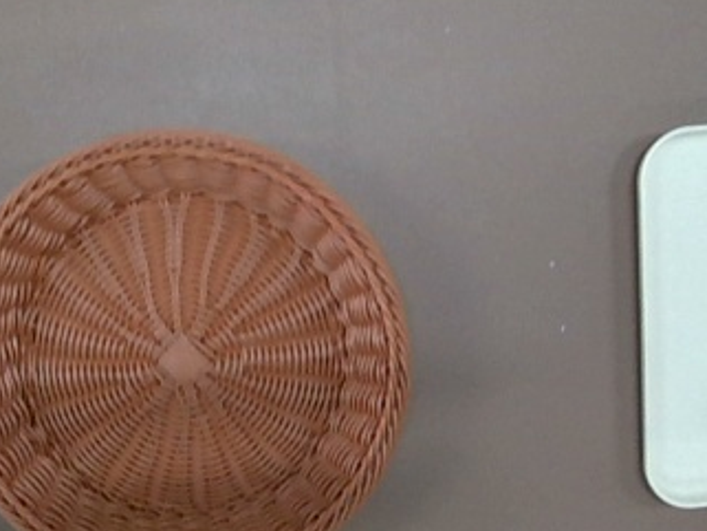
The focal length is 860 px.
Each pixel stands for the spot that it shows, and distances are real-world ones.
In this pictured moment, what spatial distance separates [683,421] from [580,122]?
223 mm

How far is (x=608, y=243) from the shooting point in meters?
0.607

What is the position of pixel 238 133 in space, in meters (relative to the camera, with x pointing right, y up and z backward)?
(-0.077, 0.087, -0.572)

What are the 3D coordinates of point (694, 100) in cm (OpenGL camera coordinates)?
(22.7, 10.9, -60.7)

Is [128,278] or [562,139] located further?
[562,139]

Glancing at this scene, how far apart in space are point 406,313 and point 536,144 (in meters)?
0.143

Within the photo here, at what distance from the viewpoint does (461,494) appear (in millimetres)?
608

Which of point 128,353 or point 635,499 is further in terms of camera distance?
point 635,499

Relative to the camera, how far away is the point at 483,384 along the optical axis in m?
0.604

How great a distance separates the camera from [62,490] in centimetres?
54.8

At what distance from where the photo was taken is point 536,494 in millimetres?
615

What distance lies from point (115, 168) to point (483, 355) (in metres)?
0.278

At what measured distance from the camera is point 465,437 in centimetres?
60.6

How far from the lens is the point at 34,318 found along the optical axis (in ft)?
1.806

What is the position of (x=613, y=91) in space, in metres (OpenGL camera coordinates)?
(0.172, 0.115, -0.600)

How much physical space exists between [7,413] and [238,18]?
30.1 cm

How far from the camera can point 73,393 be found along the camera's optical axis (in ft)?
1.830

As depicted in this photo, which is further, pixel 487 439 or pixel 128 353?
pixel 487 439

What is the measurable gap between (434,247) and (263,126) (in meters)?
0.142

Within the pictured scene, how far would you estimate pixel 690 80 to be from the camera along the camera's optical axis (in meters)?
0.606

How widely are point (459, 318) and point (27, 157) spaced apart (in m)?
0.311
